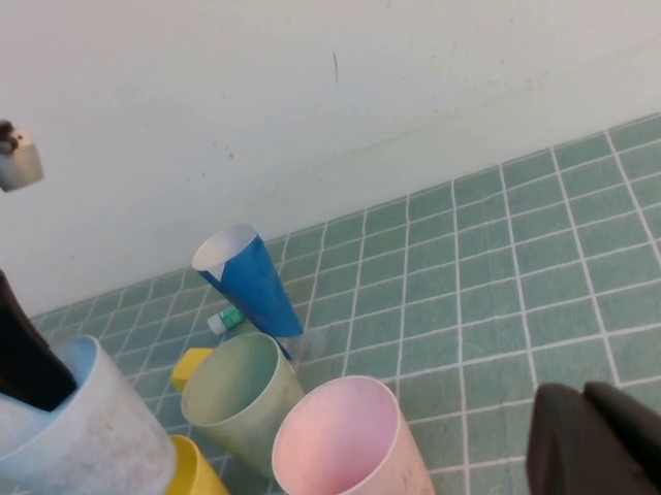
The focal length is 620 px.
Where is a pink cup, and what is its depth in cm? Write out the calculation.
Pixel: (341, 444)
Endpoints: (276, 435), (411, 435)
Size in pixels = 411 − 276 = 135 px
Real size ≈ 7.9 cm
Depth = focal length × real size ÷ size in pixels = 620 × 7.9 ÷ 135 = 36.3 cm
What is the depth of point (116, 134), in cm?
68.6
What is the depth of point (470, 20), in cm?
55.8
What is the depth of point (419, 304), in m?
0.53
